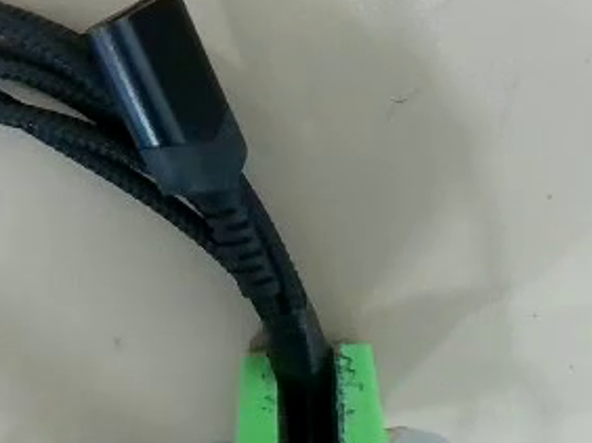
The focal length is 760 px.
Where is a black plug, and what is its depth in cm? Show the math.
Position in the image: (154, 61)
Edge pixels: (130, 7), (211, 194)
Apparent size = √((211 − 130)² + (194 − 7)²) = 204 px
Physical size ≈ 3.2 cm
Depth = focal length × physical size / apparent size = 760 × 3.2 / 204 = 11.9 cm
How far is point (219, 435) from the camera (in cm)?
16.1
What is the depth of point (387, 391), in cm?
16.2
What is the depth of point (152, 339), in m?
0.15
